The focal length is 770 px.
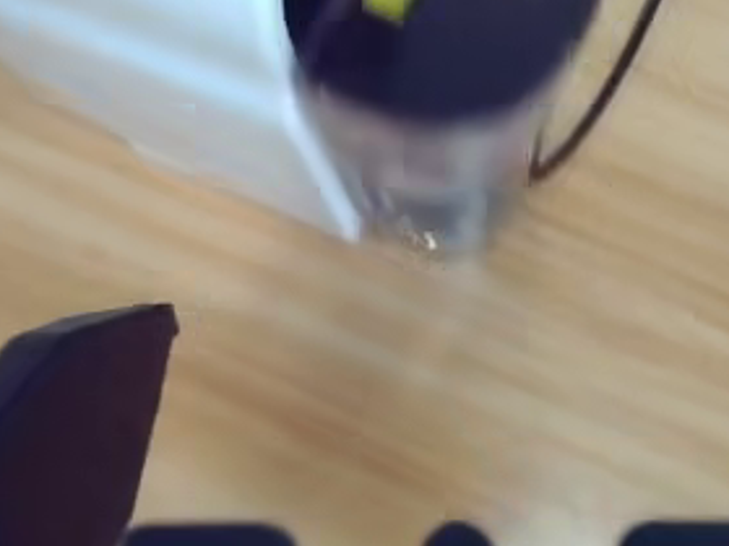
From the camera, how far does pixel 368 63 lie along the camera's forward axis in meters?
0.23

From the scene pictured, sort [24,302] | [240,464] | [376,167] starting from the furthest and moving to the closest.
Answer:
[24,302], [240,464], [376,167]

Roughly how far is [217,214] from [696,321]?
0.24m

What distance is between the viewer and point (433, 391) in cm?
36.8

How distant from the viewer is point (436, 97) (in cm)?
22.3

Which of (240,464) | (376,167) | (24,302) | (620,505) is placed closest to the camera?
(376,167)

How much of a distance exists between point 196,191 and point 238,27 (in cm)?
19.8

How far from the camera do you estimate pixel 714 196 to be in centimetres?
37.3

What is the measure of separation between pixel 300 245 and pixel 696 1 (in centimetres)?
24.1

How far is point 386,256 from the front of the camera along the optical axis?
1.269ft

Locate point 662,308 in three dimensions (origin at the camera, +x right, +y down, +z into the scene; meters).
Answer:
(0.145, 0.016, 0.363)

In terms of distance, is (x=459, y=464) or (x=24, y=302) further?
(x=24, y=302)

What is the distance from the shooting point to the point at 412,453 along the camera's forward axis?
0.36m

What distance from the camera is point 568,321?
36.8cm

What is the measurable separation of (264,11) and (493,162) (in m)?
0.09

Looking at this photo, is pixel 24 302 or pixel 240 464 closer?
pixel 240 464

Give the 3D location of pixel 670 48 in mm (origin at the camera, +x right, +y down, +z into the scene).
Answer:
(157, -116, 394)

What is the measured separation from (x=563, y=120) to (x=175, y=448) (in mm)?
250

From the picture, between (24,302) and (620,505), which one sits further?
(24,302)

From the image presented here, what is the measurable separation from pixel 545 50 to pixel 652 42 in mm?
207

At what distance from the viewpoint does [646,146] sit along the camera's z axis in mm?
384

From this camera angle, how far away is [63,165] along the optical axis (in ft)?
1.37

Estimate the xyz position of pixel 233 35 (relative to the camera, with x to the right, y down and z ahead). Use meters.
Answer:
(-0.035, -0.064, 0.222)
